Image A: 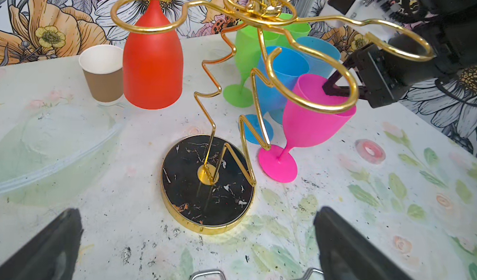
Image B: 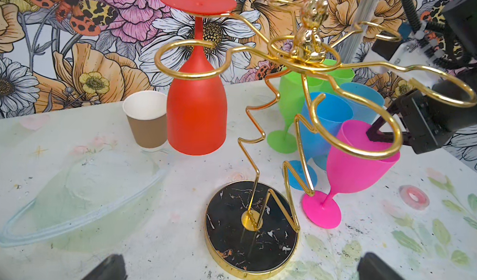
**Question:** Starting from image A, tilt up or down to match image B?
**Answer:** up

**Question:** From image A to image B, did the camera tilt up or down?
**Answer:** up

